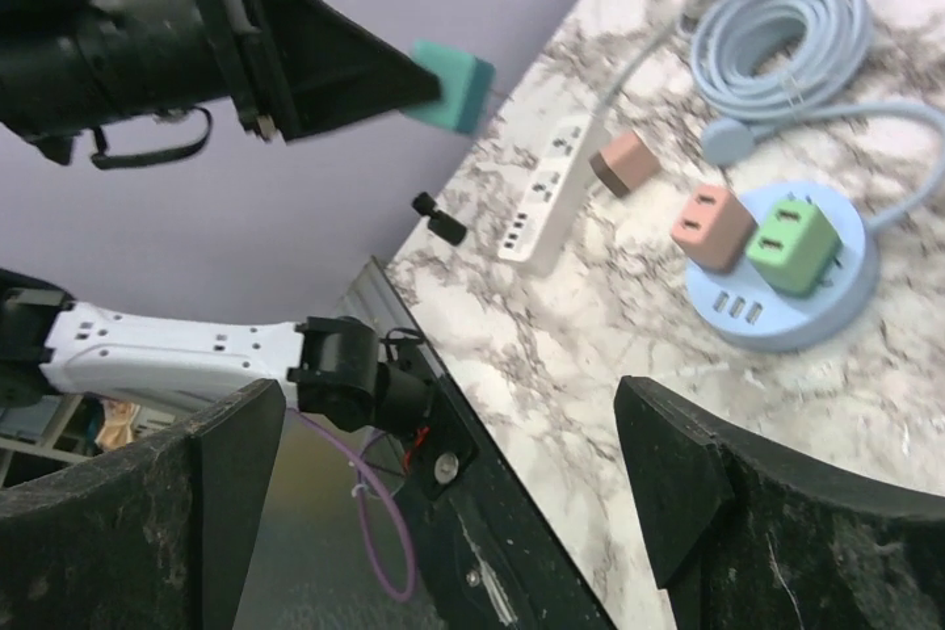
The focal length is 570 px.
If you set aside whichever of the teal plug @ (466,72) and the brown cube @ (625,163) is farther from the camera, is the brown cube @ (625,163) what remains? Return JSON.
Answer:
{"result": "no"}
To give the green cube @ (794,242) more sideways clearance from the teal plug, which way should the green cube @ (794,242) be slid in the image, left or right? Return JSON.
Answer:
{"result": "right"}
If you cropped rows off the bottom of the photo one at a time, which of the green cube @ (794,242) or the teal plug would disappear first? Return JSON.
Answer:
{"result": "the green cube"}
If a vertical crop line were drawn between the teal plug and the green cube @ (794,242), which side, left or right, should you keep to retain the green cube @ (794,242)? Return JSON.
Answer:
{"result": "right"}
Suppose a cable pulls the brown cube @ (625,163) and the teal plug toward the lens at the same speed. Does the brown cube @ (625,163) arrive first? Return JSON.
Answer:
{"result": "no"}
